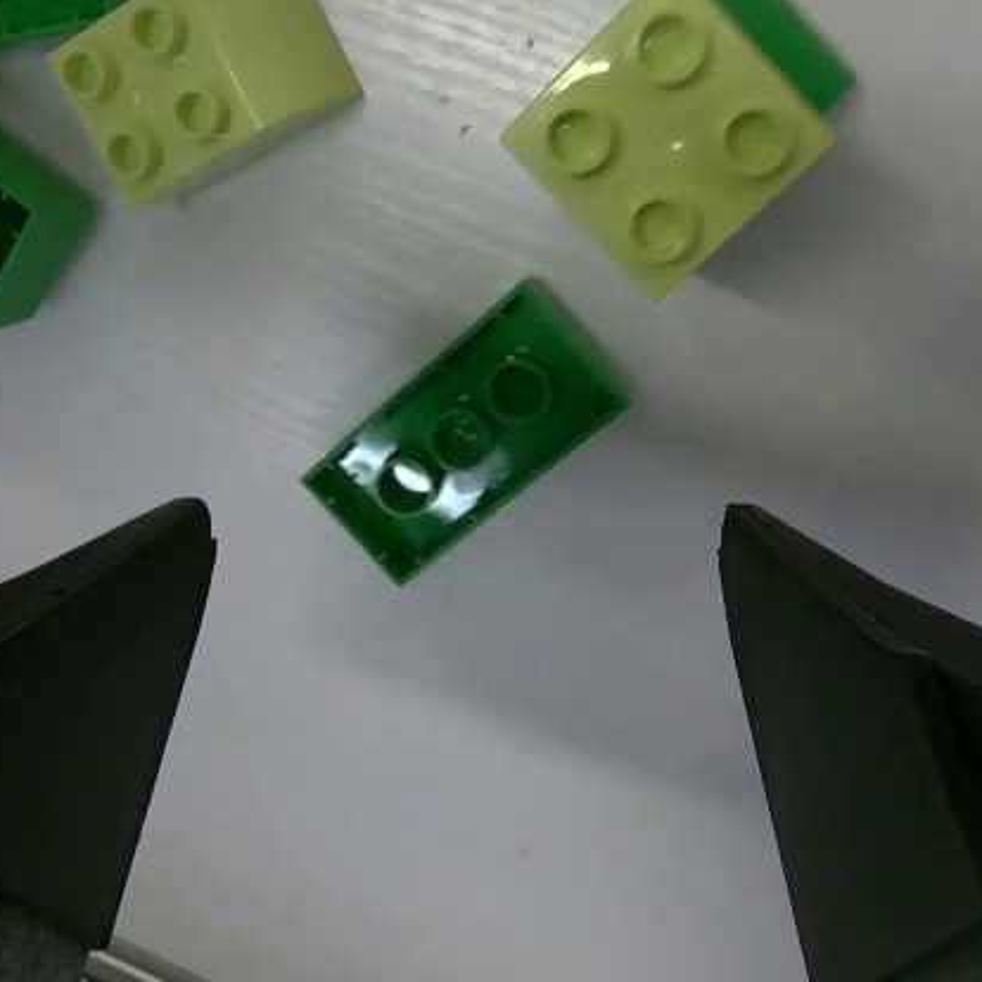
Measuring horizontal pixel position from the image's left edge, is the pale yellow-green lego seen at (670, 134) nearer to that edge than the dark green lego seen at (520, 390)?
no

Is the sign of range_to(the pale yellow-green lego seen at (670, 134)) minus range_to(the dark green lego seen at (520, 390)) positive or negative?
negative

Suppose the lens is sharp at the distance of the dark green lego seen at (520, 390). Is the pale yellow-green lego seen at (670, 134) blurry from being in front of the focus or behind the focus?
in front of the focus

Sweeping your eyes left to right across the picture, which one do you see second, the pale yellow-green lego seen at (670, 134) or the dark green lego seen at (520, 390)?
the pale yellow-green lego

